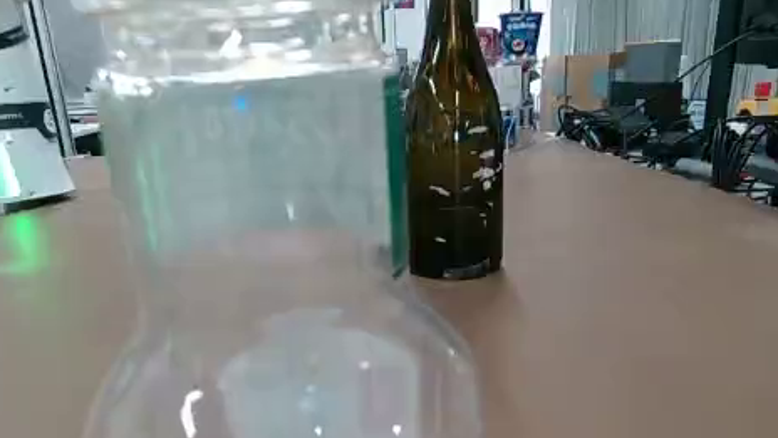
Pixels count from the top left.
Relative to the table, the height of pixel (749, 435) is 0.0 inches.
